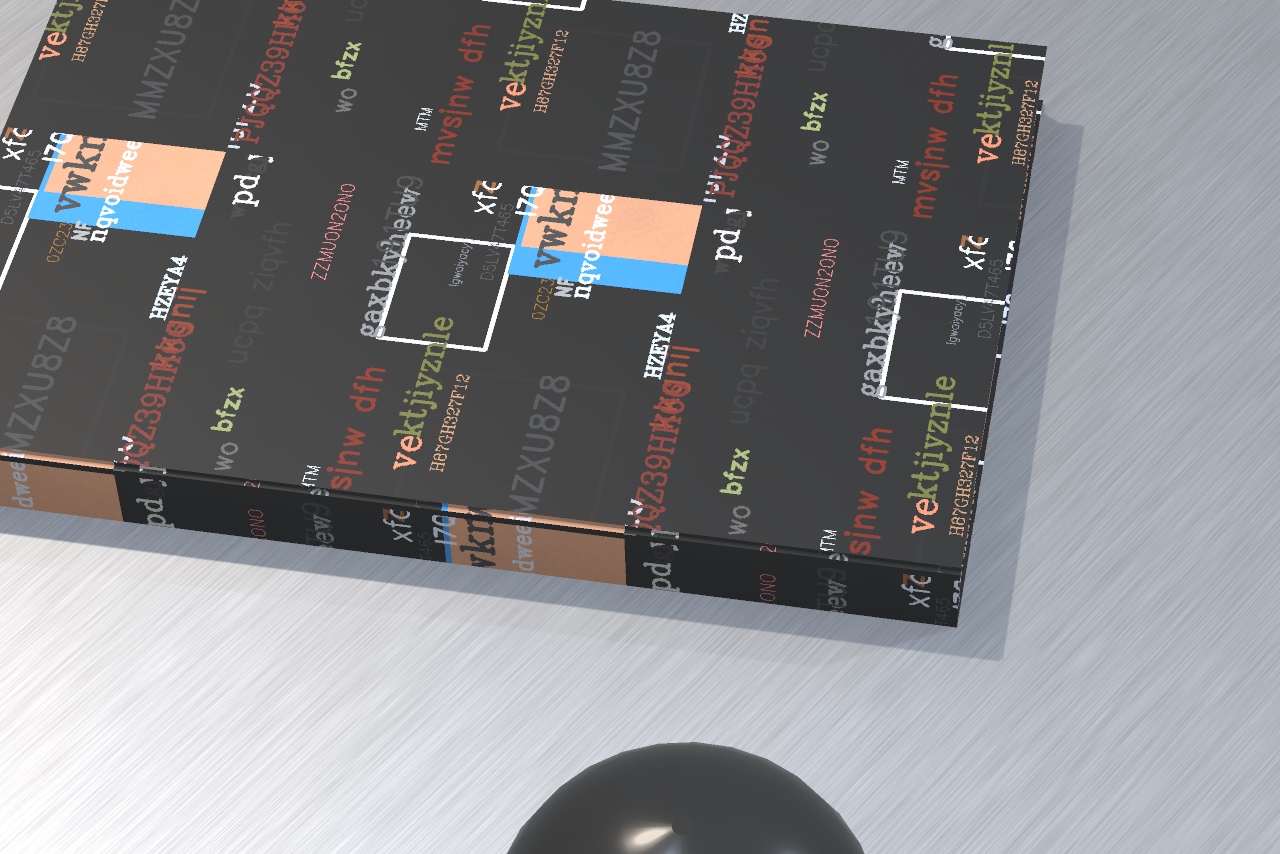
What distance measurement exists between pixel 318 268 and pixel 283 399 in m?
0.035

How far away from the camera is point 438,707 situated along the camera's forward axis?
0.712m

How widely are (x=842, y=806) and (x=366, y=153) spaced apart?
0.181 meters

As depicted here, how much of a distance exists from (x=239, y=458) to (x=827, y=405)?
0.113 m

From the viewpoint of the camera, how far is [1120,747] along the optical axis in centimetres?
70.2

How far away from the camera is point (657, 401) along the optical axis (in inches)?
29.08

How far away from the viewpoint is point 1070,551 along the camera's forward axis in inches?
28.85

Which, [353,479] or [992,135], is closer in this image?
[353,479]

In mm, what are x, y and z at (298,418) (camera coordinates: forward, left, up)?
(738, 66, 2)

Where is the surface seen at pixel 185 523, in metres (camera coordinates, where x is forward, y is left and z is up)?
(0.740, 0.088, -0.019)

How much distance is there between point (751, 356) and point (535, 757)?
0.312ft

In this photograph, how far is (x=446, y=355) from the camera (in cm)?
74.8

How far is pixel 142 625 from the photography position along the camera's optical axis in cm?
72.6

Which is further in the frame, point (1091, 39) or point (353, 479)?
point (1091, 39)

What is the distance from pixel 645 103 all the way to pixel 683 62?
0.015m

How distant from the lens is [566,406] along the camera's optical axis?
29.07 inches

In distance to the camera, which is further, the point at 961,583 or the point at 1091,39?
the point at 1091,39

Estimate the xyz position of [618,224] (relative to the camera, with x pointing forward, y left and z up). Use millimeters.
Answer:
(771, 4, 41)

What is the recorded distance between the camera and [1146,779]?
697mm

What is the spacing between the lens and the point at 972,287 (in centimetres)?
75.7

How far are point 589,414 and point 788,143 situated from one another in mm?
84
